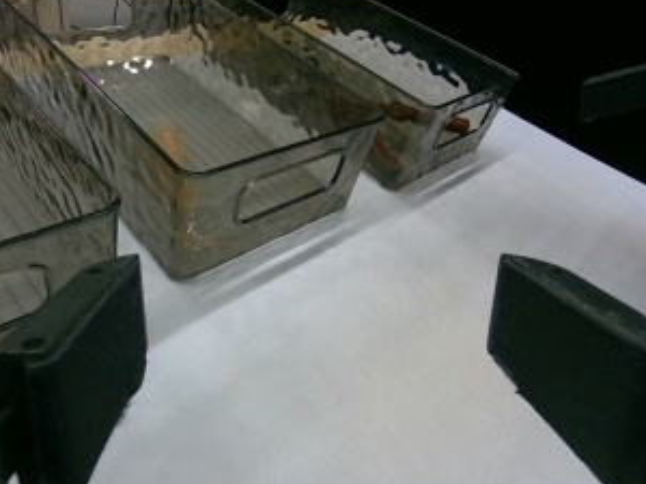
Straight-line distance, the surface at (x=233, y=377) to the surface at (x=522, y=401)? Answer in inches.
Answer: ~6.3 in
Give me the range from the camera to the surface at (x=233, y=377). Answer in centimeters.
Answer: ~22.5 cm
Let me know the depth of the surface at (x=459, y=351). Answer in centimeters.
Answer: ~27.9 cm
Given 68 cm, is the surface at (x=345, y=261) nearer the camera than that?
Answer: yes
